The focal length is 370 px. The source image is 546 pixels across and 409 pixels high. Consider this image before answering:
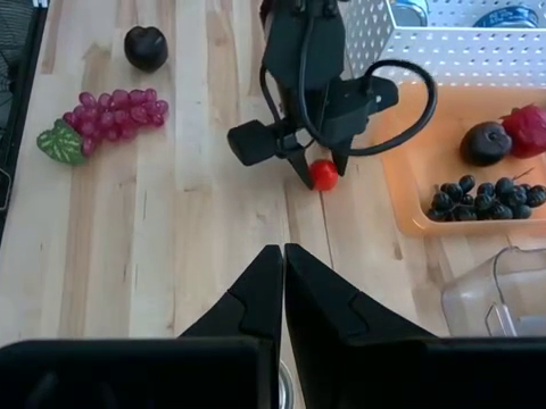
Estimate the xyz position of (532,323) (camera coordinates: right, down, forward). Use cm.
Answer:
(29.0, 13.3, 42.7)

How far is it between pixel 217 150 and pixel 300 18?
227 millimetres

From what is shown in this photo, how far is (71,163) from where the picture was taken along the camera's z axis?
41.8 centimetres

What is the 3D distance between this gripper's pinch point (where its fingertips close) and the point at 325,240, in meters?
0.336

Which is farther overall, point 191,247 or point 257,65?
point 257,65

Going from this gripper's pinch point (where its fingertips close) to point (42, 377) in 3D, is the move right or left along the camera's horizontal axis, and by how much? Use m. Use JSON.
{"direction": "left", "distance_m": 0.026}

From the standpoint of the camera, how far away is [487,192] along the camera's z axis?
434mm

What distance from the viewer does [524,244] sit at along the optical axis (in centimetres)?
47.4

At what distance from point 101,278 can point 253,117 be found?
27.3 centimetres

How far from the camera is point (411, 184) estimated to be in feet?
1.349

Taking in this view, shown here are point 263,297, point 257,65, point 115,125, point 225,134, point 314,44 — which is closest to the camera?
point 263,297

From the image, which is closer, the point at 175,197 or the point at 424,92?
the point at 175,197

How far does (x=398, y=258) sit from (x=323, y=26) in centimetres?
28.0

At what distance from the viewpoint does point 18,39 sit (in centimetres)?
96.5

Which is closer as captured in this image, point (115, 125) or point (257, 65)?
point (115, 125)

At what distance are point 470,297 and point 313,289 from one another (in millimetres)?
427

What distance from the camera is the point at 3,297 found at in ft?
1.198

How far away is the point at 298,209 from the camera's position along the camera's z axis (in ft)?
1.480

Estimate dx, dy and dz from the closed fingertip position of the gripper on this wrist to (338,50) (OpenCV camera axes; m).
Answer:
(0.046, -0.138, 0.181)

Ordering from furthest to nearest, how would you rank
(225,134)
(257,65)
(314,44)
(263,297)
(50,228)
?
(257,65) → (225,134) → (50,228) → (314,44) → (263,297)

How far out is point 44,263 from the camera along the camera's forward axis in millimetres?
384

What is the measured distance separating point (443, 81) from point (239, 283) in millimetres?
531

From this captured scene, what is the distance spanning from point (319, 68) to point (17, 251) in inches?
14.21

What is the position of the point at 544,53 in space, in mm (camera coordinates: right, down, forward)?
(348, -194, 490)

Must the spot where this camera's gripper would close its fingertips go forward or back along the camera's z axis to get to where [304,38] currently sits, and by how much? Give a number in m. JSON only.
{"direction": "forward", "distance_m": 0.167}

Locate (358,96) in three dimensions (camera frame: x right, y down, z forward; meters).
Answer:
(0.080, -0.101, 0.350)

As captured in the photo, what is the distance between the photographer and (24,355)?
33 millimetres
